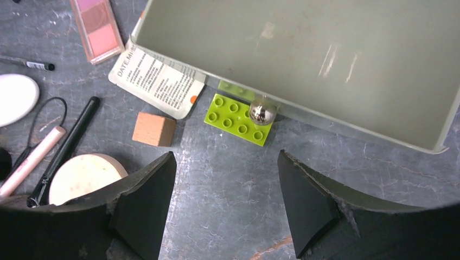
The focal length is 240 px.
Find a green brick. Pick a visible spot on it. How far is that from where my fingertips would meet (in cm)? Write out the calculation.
Where the fingertips would meet: at (226, 157), depth ≈ 15.0 cm
Green brick: at (227, 116), depth ≈ 23.0 cm
Forward = object depth − fingertip depth = 23.0 − 15.0 = 8.0 cm
Right of the fingertips ≈ 0.0 cm
Down from the fingertips ≈ -3.1 cm
Distance = √(forward² + right² + down²) = √(8.0² + 0.0² + (-3.1)²) = 8.6 cm
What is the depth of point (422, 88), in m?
0.156
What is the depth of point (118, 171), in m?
0.232
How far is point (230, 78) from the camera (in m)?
0.232
